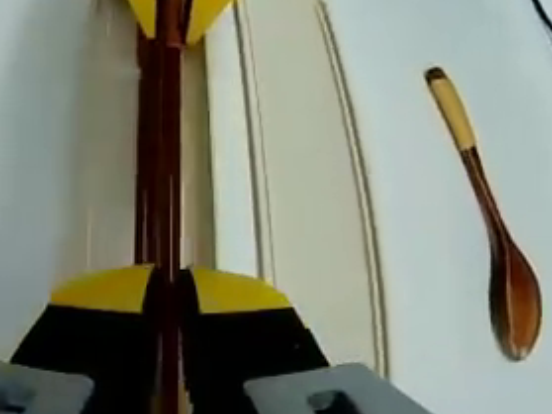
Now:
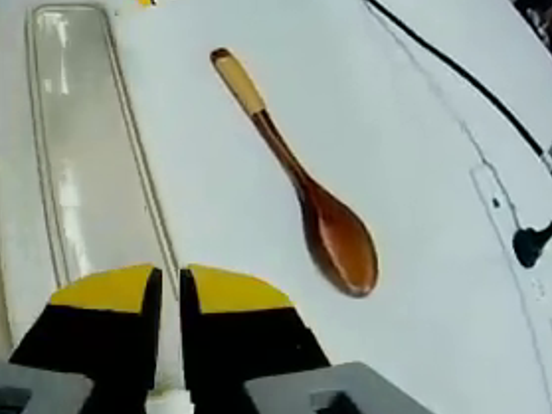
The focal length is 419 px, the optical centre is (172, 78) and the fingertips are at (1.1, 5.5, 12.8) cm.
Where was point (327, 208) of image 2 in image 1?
[515, 266]
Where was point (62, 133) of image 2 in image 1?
[279, 139]
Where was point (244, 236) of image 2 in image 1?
[440, 284]
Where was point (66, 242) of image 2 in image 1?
[276, 263]
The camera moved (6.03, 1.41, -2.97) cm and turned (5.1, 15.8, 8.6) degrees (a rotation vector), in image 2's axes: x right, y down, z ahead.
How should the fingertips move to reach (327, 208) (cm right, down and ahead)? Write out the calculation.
Match in image 1: (515, 266)
Lens distortion: too large to triangulate
Estimated depth: about 21.4 cm
Right of the camera: about 8.6 cm
Down from the camera: about 7.2 cm
From the fingertips = (right, down, depth) - fingertips = (8.6, 7.2, 21.4) - (1.1, 5.5, 12.8) = (7.5, 1.7, 8.6) cm
Between the fingers? no
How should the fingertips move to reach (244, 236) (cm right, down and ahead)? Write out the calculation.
Match in image 1: (440, 284)
Lens distortion: too large to triangulate
Estimated depth: about 20.1 cm
Right of the camera: about 3.7 cm
Down from the camera: about 8.1 cm
From the fingertips = (right, down, depth) - fingertips = (3.7, 8.1, 20.1) - (1.1, 5.5, 12.8) = (2.6, 2.6, 7.3) cm
Between the fingers? no
